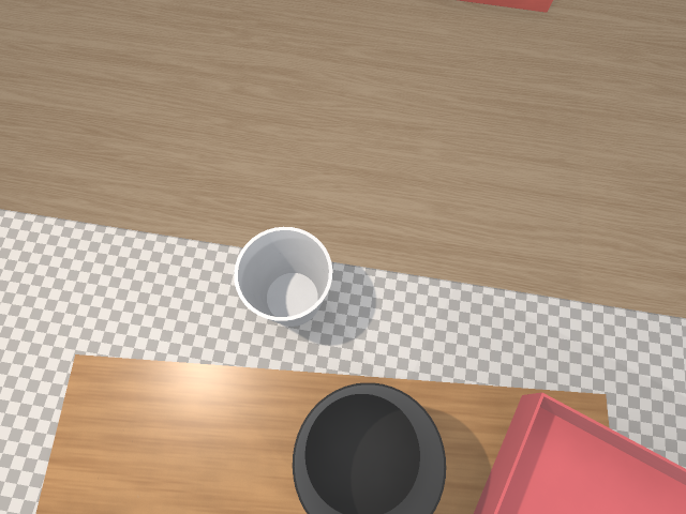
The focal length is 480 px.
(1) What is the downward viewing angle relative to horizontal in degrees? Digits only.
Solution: 71
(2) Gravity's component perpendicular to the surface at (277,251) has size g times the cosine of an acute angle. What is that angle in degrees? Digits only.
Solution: 82
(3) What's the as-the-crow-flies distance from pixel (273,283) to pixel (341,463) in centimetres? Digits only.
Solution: 17.3
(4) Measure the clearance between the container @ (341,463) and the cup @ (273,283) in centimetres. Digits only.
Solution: 6.2
